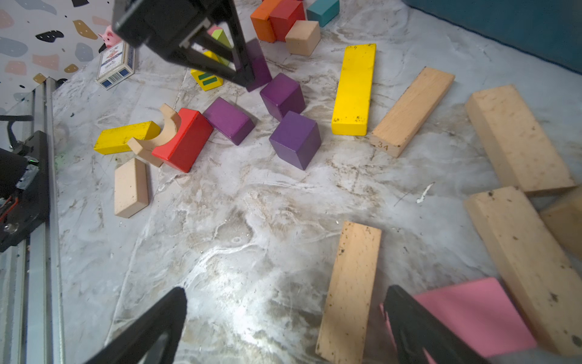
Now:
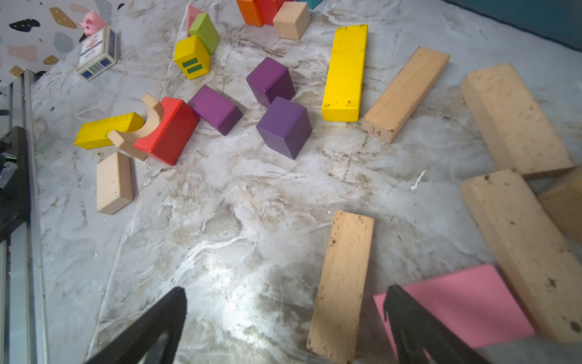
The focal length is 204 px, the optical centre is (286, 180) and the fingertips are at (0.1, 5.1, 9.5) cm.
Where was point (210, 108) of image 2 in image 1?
[224, 119]
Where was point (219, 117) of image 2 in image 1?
[233, 128]
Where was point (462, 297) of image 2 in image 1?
[467, 308]
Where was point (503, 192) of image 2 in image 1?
[506, 208]
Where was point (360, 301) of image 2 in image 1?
[368, 309]
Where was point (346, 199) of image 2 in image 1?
[354, 210]
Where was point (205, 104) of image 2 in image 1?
[219, 115]
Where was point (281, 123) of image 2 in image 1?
[294, 136]
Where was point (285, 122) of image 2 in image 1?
[298, 136]
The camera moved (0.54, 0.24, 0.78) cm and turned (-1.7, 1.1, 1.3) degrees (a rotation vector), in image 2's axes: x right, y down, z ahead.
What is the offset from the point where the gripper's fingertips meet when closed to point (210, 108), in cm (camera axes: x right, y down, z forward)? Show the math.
In image 1: (224, 119)
Lens distortion: small
With the camera's turn undone = (224, 119) rotated by (1.7, -1.1, -1.3) degrees = (218, 113)
Shift in x = 218 − 210 = 8 px, too small to triangulate
Estimated depth ≈ 20.4 cm
Right of the camera ≈ -7.6 cm
Down from the camera ≈ -6.7 cm
From the fingertips = (right, down, depth) − fingertips = (-7.6, -6.7, 20.4) − (0.1, 5.1, 9.5) = (-7.7, -11.8, 10.9) cm
Between the fingers? no
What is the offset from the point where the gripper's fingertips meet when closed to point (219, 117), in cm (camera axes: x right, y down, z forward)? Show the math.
In image 1: (233, 128)
Lens distortion: small
With the camera's turn undone = (233, 128) rotated by (1.7, -1.1, -1.3) degrees = (227, 122)
Shift in x = 227 − 219 = 8 px, too small to triangulate
Estimated depth ≈ 19.6 cm
Right of the camera ≈ -6.5 cm
Down from the camera ≈ -5.7 cm
From the fingertips = (right, down, depth) − fingertips = (-6.5, -5.7, 19.6) − (0.1, 5.1, 9.5) = (-6.6, -10.8, 10.1) cm
Between the fingers? no
